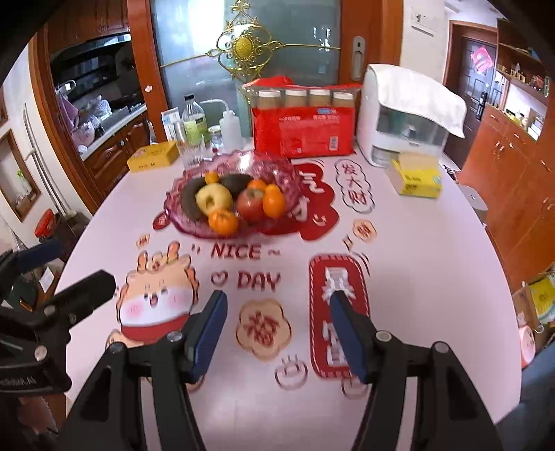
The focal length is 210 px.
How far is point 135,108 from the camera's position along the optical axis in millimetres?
1321

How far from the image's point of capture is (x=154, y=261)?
0.363 meters

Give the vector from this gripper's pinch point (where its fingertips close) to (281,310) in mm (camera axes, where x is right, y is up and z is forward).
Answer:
(3, -71, 176)

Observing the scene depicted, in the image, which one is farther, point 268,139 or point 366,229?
point 268,139

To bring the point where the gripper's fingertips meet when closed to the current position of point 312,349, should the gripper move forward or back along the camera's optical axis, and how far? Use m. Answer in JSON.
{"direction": "forward", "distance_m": 0.136}

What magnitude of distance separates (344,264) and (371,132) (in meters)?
0.368

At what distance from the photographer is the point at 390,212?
42.7 cm

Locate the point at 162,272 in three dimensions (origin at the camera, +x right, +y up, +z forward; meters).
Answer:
(-0.215, -0.062, 0.348)

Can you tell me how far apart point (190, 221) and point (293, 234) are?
0.636 ft

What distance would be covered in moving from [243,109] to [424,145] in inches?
23.01

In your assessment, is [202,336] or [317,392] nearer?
[202,336]

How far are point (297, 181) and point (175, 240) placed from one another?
26.8 cm

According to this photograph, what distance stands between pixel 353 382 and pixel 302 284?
173 millimetres

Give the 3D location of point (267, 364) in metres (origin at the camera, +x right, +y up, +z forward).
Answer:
(-0.014, -0.171, 0.255)

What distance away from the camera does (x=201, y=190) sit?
0.387 metres

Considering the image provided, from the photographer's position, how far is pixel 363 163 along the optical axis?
549 mm

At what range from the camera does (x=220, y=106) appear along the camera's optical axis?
60.0 centimetres

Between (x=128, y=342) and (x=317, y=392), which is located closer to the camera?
(x=317, y=392)

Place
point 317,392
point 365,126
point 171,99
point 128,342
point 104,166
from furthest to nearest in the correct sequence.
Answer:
point 104,166, point 171,99, point 365,126, point 128,342, point 317,392

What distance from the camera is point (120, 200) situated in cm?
49.8

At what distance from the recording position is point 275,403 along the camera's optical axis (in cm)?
21.8

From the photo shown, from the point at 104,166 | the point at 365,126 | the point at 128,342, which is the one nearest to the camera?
the point at 128,342

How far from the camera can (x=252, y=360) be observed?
25.8cm

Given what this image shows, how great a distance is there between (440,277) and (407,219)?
0.503ft

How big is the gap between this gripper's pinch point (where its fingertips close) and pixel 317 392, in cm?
20.1

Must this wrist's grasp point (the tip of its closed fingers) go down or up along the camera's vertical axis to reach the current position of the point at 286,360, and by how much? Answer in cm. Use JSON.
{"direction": "down", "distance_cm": 13.0}

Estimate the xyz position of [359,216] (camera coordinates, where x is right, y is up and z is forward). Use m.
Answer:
(0.169, 0.047, 0.420)
